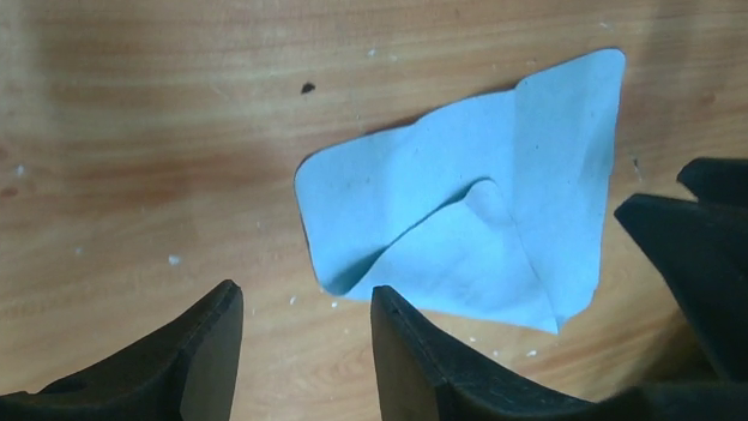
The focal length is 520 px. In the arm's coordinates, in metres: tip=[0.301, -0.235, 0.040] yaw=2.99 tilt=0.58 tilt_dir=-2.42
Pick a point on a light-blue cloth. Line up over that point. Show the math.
Light-blue cloth: at (452, 204)
Spot straight below the gripper: (270, 245)
Gap right in the picture ≈ 0.072 m
Gap up in the picture ≈ 0.005 m
Picture right, in the arm's axes = (cos(yaw), sin(yaw)) = (cos(2.99), sin(2.99)) = (-0.989, 0.151)
Picture up, in the arm's axes = (-sin(yaw), cos(yaw)) = (-0.151, -0.989)
Move = gap right × picture right + gap up × picture up = 0.072 × (-0.989, 0.151) + 0.005 × (-0.151, -0.989) = (-0.072, 0.006) m
Goal = tip + move = (0.301, -0.235) + (-0.072, 0.006) = (0.229, -0.229) m
Length of the move = √((-0.072)² + 0.006²) = 0.072 m
Lined up before moving (within 0.02 m)? 0.072 ≥ 0.02, so no
